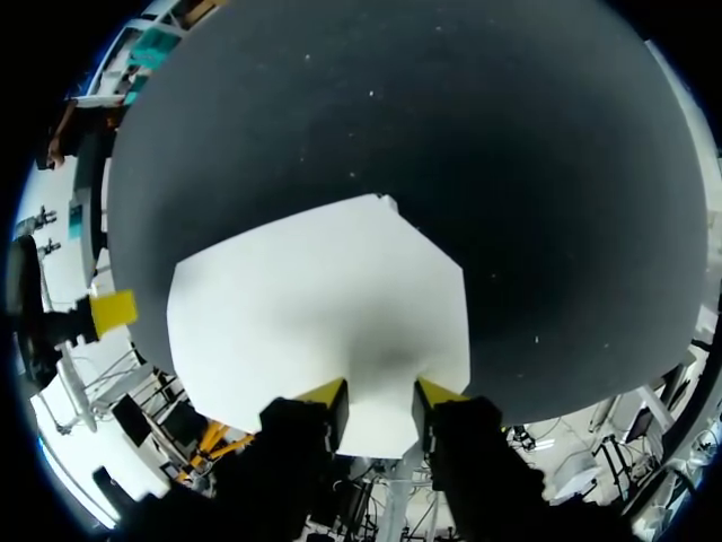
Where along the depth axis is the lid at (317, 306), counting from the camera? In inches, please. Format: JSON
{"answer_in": 4.9}
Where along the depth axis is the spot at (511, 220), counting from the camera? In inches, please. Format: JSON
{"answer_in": 5.2}
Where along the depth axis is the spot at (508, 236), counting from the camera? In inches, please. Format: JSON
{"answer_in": 5.4}
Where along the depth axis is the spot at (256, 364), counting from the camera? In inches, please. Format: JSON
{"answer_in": 5.3}
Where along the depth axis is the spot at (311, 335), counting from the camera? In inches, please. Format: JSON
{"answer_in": 4.9}
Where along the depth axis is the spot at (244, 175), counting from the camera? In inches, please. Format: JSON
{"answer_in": 6.5}
